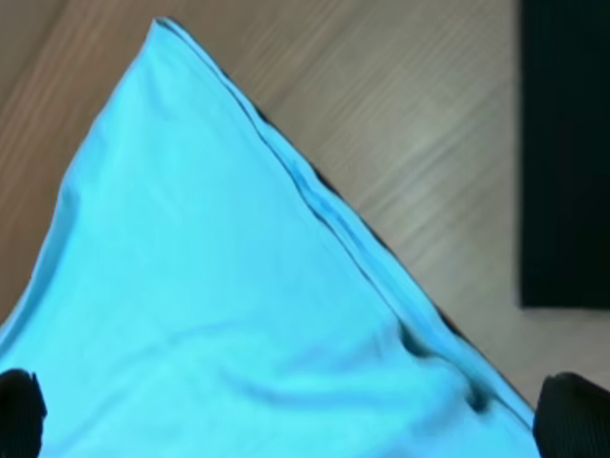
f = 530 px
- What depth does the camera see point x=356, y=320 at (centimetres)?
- Approx. 31.6cm
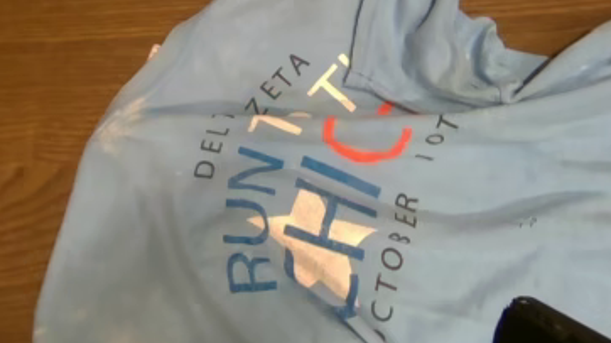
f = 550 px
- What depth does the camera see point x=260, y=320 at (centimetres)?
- Approx. 35.5cm
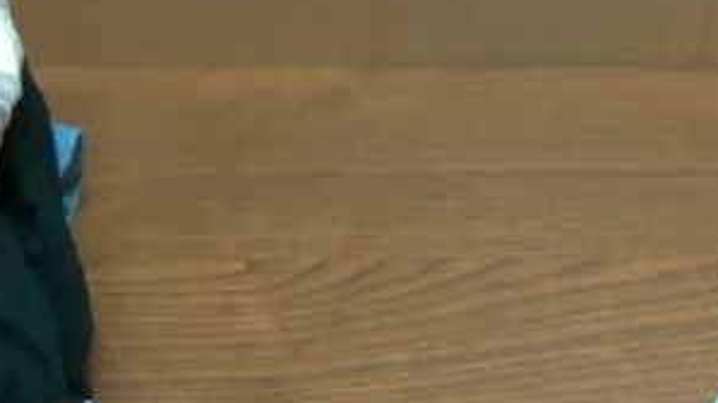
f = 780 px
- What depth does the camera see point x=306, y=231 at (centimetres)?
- Approx. 42.8cm
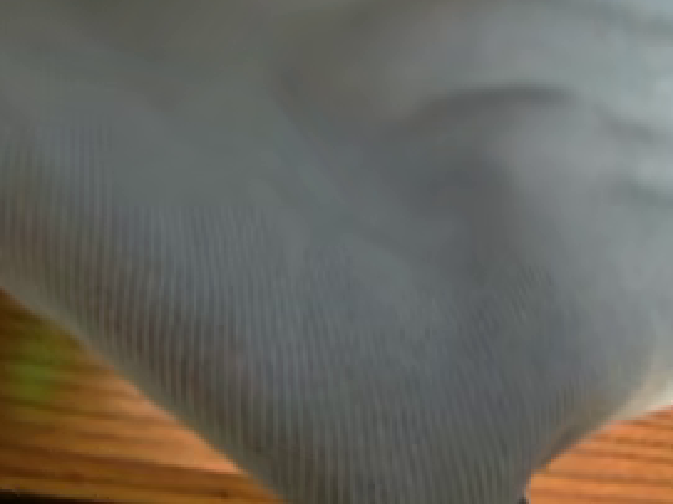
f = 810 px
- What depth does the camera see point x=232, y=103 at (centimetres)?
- Approx. 14.0cm
